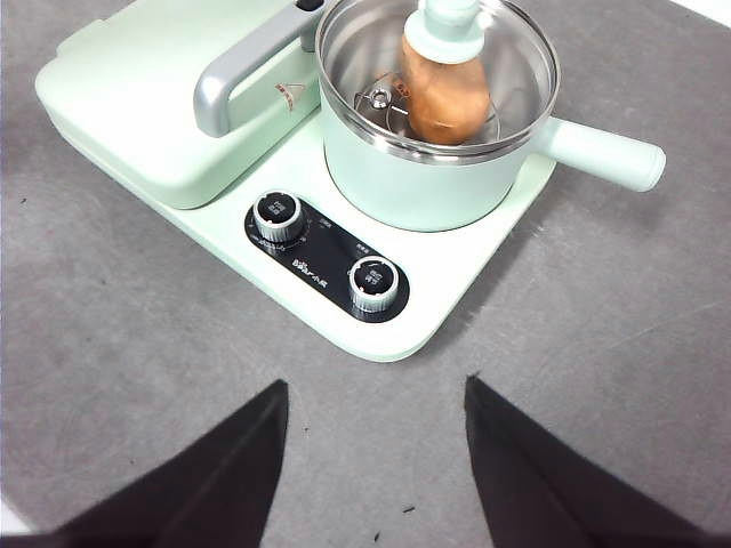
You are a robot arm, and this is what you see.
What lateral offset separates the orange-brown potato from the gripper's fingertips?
4.7 cm right
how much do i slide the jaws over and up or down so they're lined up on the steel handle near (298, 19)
5.4 cm left, 10.6 cm up
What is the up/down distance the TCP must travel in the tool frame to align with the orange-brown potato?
5.4 cm up
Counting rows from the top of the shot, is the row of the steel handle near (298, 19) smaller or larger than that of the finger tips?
smaller
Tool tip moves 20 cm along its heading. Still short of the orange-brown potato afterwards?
yep
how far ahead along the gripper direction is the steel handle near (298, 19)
30.4 cm
